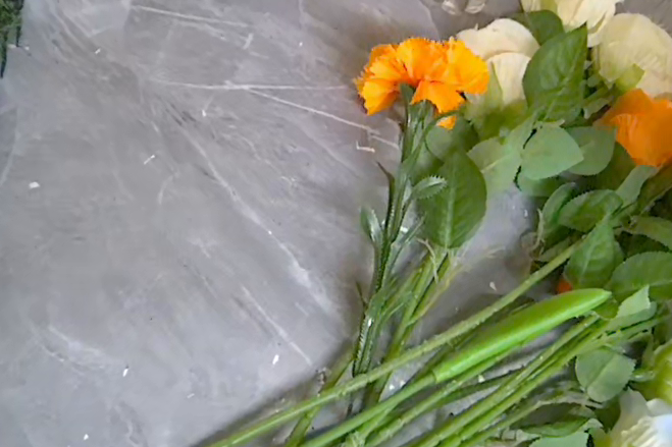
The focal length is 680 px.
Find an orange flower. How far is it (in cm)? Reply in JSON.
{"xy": [443, 71], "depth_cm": 38.7}
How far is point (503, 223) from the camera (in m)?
0.45
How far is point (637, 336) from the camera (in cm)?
44.6
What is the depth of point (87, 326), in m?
0.31
